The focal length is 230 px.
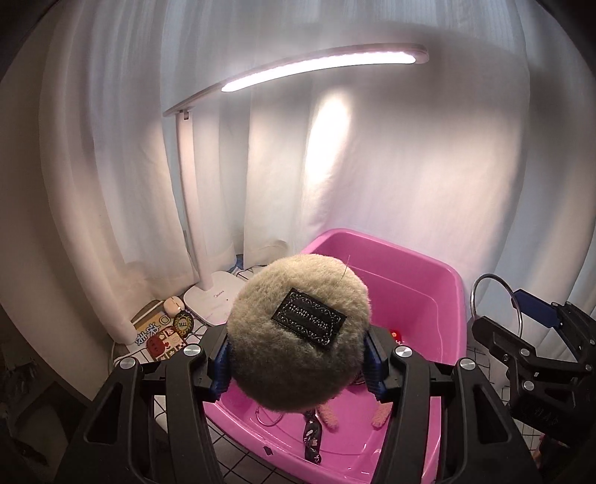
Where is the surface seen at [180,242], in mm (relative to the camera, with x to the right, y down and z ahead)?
(-233, -14, 411)

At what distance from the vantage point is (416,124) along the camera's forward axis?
292 mm

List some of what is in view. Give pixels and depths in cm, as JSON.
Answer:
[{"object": "woven black label", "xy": [308, 318], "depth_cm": 8.3}]

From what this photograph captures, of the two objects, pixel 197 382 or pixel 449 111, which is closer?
pixel 197 382

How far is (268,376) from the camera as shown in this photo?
76 millimetres

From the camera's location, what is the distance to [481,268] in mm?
263

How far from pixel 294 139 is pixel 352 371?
408 millimetres

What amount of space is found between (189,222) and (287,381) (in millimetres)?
386

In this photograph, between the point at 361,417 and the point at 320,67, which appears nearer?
the point at 320,67

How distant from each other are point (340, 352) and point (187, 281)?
1.557 ft

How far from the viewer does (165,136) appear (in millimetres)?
306

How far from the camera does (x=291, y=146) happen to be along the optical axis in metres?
0.406

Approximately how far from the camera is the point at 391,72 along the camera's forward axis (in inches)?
9.90

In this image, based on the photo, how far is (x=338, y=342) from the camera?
7.8 centimetres

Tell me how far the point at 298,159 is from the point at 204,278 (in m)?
0.321

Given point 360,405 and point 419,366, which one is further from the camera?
point 360,405

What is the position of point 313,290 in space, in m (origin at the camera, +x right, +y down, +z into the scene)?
(0.006, 0.017, 0.090)

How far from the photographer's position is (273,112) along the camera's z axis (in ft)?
1.157
